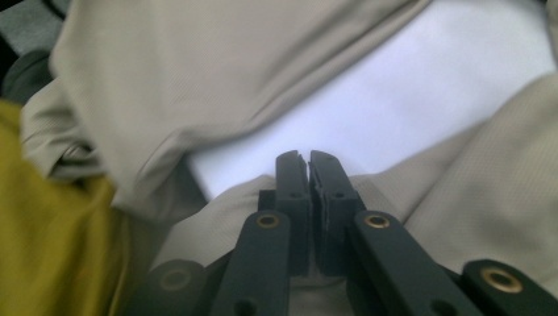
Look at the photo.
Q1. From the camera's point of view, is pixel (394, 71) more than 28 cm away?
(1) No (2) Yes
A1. 1

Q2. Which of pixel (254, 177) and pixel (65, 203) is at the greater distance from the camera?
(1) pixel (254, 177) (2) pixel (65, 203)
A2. 2

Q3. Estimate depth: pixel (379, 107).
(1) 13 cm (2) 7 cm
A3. 1

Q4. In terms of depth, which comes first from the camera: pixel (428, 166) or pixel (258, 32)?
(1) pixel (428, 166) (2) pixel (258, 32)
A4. 1

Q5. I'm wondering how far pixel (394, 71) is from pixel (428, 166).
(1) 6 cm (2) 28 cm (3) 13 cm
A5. 1

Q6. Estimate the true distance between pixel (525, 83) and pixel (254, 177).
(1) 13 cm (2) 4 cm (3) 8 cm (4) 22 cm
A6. 1

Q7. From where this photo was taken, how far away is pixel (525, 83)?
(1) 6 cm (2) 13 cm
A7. 2

